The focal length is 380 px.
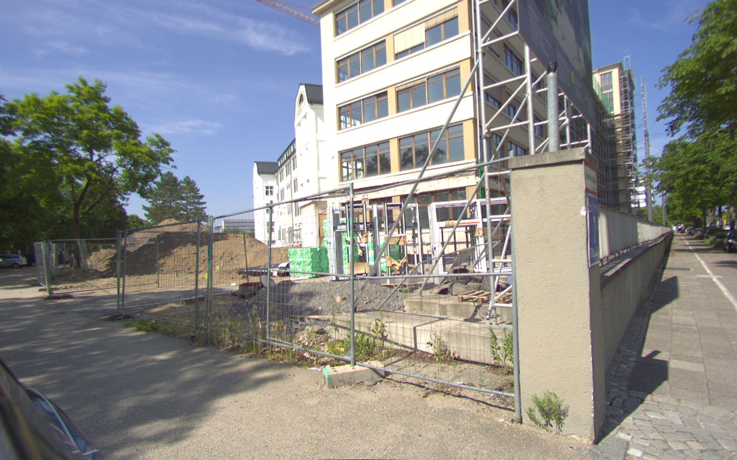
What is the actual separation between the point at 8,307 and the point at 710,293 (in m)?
18.8

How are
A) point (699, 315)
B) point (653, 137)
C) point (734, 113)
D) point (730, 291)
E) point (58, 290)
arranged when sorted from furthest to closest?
point (653, 137) > point (58, 290) > point (734, 113) > point (730, 291) > point (699, 315)

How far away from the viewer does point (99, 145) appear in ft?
72.5

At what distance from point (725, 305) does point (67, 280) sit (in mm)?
26431

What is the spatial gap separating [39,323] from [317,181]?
3605 cm

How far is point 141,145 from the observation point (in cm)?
2484

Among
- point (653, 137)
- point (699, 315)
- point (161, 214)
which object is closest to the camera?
point (699, 315)

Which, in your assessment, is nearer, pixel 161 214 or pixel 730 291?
pixel 730 291

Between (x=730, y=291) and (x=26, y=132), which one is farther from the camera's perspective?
(x=26, y=132)

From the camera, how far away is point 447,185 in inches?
997

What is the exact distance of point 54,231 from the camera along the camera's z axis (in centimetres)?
5819

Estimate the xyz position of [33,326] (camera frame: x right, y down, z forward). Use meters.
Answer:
(-7.18, 2.08, 8.35)

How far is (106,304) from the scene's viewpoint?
12.1 metres

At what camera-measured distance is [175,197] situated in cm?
7974

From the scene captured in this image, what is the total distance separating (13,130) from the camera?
20.3 metres

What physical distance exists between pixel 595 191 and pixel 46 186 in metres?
30.9

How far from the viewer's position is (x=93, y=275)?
2186 centimetres

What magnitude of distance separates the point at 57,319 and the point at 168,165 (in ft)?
58.4

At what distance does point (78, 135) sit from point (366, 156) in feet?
62.1

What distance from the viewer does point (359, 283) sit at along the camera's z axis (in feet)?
29.7

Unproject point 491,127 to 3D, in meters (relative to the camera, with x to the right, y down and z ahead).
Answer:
(1.47, -1.13, 4.39)

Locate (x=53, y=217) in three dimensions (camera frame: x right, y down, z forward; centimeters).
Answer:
(-4120, -140, 5105)
